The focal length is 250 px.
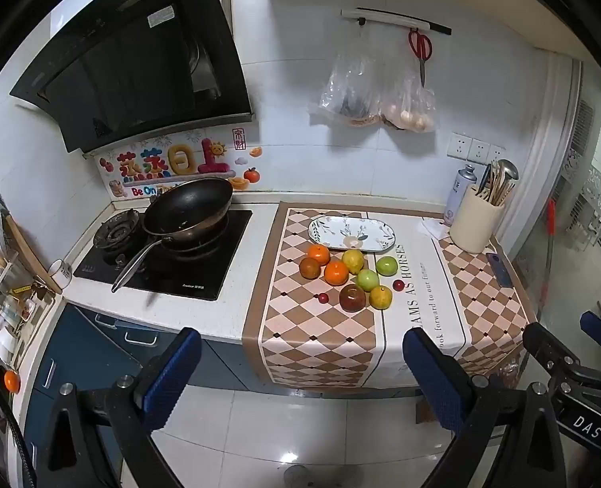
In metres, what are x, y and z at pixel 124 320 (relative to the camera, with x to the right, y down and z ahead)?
(-0.524, 0.219, 0.562)

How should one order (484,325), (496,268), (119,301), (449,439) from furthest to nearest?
(449,439) > (496,268) > (119,301) > (484,325)

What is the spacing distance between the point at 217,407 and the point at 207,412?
0.206ft

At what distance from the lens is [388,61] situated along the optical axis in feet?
1.706

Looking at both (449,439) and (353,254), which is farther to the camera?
(449,439)

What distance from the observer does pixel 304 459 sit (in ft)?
2.653

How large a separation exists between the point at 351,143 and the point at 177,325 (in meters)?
0.757

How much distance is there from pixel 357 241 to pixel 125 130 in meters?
0.905

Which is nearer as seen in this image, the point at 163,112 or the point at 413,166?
the point at 163,112

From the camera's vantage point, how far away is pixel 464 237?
0.699 m

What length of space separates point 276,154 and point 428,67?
600 millimetres

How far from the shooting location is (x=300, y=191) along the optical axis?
2.980ft

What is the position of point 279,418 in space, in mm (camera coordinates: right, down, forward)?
(-102, 847, 968)

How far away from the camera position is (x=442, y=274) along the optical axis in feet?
2.109

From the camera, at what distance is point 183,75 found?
17.21 inches

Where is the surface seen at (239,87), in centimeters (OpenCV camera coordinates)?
(-16.6, -43.5, 56.2)

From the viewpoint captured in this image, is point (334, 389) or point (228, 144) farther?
point (228, 144)

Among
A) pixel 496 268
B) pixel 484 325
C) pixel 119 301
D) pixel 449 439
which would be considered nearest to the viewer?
pixel 484 325

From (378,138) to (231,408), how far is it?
135.7cm

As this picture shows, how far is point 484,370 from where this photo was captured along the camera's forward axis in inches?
22.56

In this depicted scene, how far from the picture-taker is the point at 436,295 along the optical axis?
59.0 cm

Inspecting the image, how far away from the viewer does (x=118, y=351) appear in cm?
84.5

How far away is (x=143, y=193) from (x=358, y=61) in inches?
39.87
